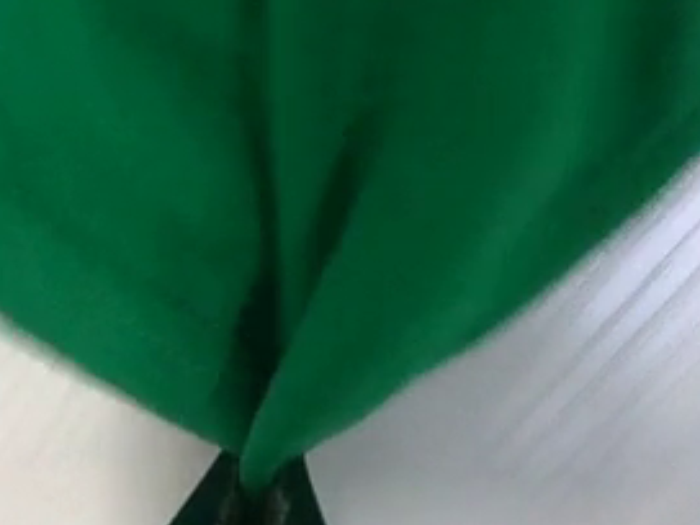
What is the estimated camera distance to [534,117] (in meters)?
0.121

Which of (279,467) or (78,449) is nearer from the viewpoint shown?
(279,467)

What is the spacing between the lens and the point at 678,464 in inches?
5.95

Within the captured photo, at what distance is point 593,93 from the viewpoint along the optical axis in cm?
12.2

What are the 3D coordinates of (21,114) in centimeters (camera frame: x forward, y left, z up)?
(12.8, 4.2, 1.9)

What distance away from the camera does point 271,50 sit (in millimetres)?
123

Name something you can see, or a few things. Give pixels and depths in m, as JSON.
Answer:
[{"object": "green shirt", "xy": [328, 34], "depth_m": 0.122}]

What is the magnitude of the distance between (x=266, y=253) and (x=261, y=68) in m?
0.024

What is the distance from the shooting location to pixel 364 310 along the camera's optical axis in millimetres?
129

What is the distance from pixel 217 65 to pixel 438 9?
28 mm

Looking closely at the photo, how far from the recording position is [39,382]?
14.9cm

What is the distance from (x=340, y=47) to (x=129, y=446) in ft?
0.228

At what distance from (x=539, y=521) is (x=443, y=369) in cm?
3.1

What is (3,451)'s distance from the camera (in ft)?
0.504

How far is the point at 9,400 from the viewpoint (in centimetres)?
15.0

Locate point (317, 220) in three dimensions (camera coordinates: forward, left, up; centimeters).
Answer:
(12.9, 0.4, 0.5)

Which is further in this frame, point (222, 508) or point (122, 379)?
point (122, 379)
